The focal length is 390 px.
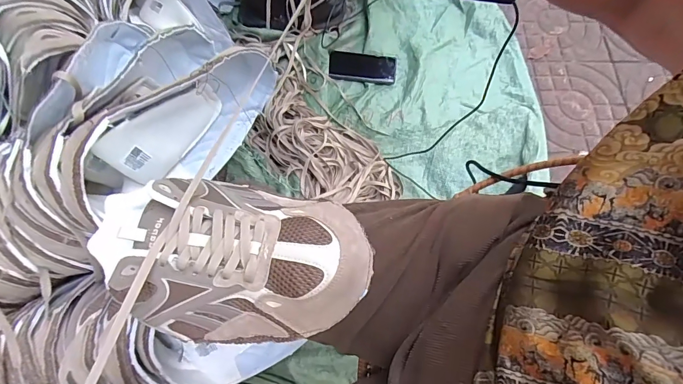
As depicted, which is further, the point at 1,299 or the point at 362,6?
the point at 362,6

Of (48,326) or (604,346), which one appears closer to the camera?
(604,346)

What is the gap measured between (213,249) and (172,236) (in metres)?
0.037

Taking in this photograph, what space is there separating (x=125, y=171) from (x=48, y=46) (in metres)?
0.325

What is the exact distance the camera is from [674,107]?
20.7 centimetres

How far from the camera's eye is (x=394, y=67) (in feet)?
3.002

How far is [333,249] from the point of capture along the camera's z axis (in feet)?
1.003

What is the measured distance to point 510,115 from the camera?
2.813ft

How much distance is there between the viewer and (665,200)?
21.8 centimetres

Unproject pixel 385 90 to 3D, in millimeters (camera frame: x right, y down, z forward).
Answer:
(100, -233, 892)

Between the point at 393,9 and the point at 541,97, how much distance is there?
41.1 centimetres

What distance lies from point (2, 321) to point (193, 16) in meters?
0.655

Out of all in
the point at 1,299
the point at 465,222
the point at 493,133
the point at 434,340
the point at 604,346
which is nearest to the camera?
the point at 604,346

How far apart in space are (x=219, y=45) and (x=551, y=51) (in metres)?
0.778

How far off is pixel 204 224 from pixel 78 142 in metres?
0.136

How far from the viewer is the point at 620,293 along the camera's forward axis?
0.694 ft

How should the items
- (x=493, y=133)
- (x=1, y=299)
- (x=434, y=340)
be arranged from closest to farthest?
(x=434, y=340) → (x=1, y=299) → (x=493, y=133)

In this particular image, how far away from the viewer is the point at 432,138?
33.54 inches

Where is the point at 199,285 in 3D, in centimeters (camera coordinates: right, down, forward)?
(-11.5, 7.6, 31.4)

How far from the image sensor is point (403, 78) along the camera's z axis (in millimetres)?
905

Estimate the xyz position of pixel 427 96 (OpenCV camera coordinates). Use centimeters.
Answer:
(19.9, -22.0, 89.3)

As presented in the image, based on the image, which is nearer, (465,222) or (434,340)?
(434,340)

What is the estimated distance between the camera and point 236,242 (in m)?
0.320
